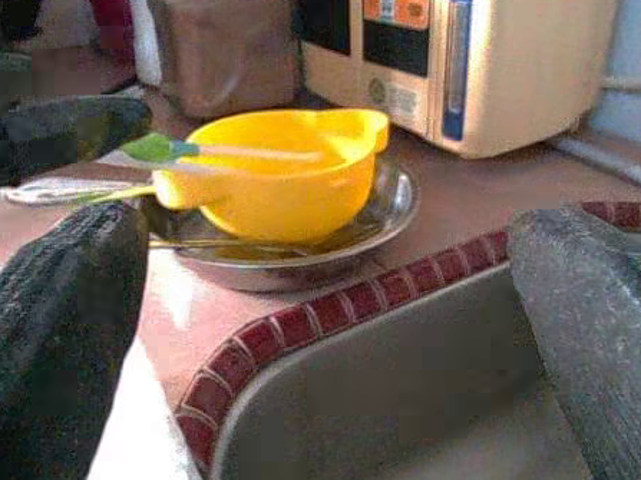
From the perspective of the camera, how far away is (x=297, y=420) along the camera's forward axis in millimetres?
292

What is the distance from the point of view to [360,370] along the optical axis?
30.8 cm

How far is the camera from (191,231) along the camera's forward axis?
315 millimetres

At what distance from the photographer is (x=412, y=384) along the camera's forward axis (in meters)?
0.34

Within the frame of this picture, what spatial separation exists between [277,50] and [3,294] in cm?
46.3

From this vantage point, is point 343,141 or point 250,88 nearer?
point 343,141

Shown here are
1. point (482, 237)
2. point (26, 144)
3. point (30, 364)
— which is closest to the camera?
point (30, 364)

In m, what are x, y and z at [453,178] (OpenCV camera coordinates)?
(0.092, -0.043, 0.399)

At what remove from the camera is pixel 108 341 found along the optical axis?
0.08 meters

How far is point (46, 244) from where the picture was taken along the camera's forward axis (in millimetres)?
75

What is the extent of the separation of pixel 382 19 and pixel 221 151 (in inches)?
6.62

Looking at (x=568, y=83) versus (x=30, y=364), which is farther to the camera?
(x=568, y=83)

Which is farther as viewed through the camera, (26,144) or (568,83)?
(568,83)

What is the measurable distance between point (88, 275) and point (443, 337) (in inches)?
11.12

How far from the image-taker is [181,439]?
0.612ft

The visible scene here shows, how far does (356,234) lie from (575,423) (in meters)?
0.23

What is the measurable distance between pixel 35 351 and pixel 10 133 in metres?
0.15

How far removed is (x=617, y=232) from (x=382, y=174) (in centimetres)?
25.8

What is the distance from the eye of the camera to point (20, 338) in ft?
0.20

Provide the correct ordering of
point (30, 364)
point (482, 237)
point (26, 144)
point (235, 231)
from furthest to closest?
point (482, 237) → point (235, 231) → point (26, 144) → point (30, 364)

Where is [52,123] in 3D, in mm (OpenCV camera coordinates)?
(-95, -41, 197)

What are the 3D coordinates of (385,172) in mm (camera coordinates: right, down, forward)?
(37, -40, 337)

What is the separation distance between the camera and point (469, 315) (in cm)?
33.8
